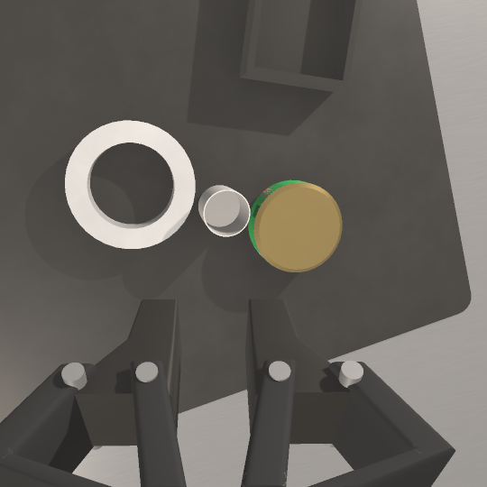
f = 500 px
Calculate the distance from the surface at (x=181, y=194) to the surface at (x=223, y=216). 5.1 cm
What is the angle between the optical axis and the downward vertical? 16°
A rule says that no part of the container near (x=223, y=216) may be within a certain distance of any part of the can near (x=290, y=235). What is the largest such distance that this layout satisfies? 0.9 cm
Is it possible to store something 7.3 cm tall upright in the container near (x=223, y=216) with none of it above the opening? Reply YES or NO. NO
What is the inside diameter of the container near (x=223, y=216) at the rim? 3.9 cm
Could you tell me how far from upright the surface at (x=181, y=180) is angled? 90°
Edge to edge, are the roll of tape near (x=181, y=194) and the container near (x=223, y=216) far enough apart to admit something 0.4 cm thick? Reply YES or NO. YES
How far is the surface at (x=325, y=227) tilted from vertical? 90°
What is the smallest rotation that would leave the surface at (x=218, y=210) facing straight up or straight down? 0°
